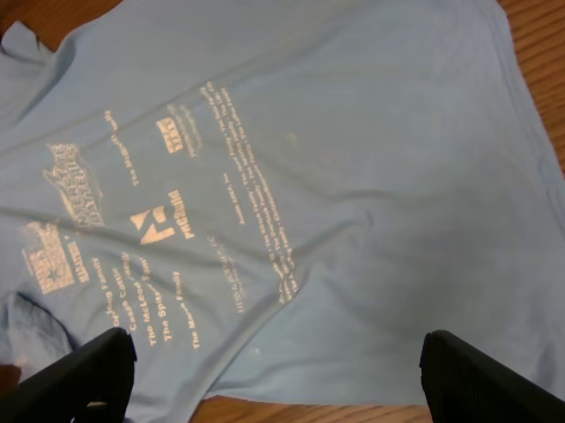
Depth of pixel (279, 109) from the viewer, in mm? Format: JSON

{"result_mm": 373}

What's the distance from my viewpoint to pixel (193, 180), in mm? Format: JSON

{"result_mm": 396}

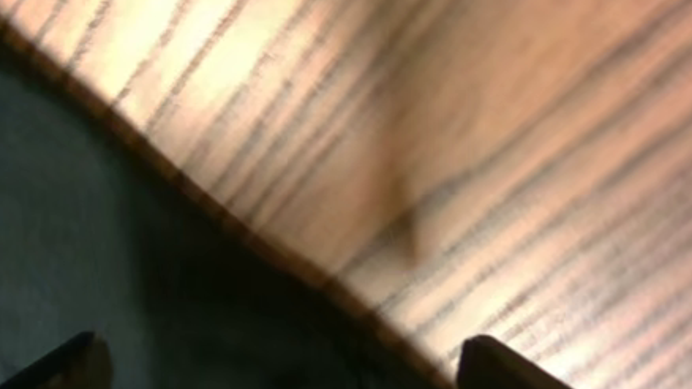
Depth of pixel (138, 272) from the viewer, in mm? Format: JSON

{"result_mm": 120}

What's the distance from my viewpoint to pixel (24, 71), in mm? Format: JSON

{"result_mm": 105}

